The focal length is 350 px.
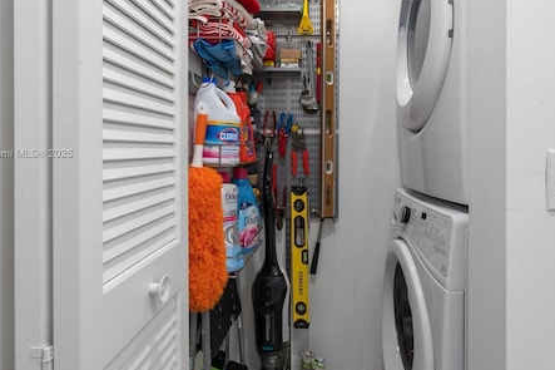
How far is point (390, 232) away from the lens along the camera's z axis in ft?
5.30

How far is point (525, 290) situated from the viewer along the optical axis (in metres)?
0.70

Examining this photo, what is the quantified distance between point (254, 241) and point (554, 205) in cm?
102

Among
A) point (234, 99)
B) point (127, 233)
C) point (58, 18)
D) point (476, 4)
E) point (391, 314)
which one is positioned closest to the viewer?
point (58, 18)

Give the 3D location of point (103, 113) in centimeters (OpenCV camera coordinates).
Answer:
(-26, -11, 55)

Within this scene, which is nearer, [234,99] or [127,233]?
[127,233]

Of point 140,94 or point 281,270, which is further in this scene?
point 281,270

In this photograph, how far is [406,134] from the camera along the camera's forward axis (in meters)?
1.36

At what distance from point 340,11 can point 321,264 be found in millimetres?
1327

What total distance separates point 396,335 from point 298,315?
0.47 metres

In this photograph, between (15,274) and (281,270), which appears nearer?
(15,274)

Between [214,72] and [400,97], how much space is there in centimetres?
77

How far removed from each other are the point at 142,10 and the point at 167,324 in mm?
656

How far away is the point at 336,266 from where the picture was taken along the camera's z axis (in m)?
1.85

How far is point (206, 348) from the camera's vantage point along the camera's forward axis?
115 cm

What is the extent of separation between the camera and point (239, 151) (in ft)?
3.86

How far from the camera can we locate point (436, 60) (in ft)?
3.13

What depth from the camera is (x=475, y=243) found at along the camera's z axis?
0.82 metres

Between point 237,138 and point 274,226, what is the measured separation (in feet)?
2.35

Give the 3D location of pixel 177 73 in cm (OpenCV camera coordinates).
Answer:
(-23, -27, 83)

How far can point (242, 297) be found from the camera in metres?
1.84

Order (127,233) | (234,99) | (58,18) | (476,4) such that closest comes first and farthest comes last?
(58,18) < (127,233) < (476,4) < (234,99)

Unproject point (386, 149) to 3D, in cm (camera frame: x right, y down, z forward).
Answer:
(57, -19, 175)
